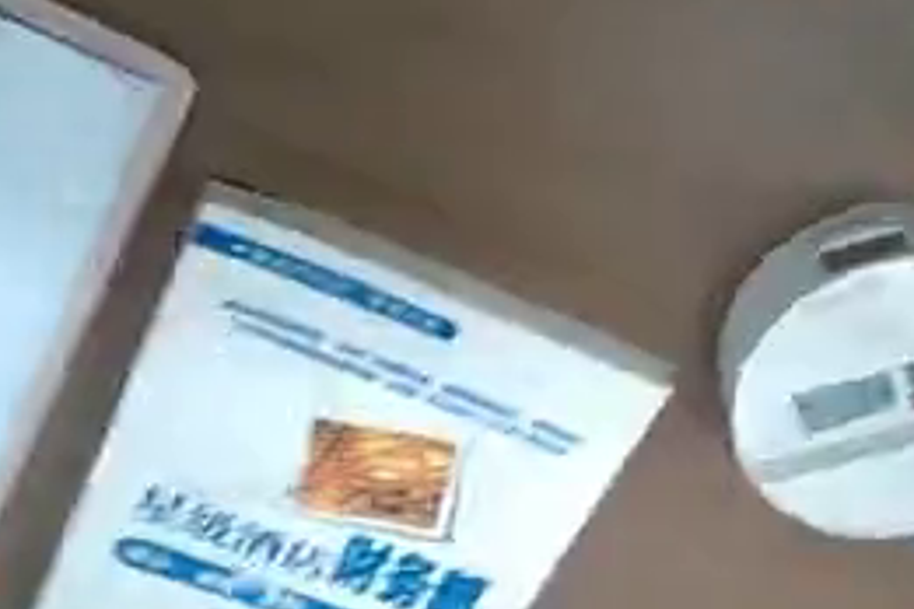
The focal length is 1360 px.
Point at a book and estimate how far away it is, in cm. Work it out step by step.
Location: (348, 488)
Edges: (114, 421), (540, 590)
Span in the image = √((540 - 114)² + (590 - 421)²) = 458 px
Real span ≈ 16.9 cm
Depth = focal length · real span / span in the image = 1360 · 16.9 / 458 = 50.2 cm
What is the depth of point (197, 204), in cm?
44.0
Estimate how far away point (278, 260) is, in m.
0.44
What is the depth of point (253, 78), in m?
0.42
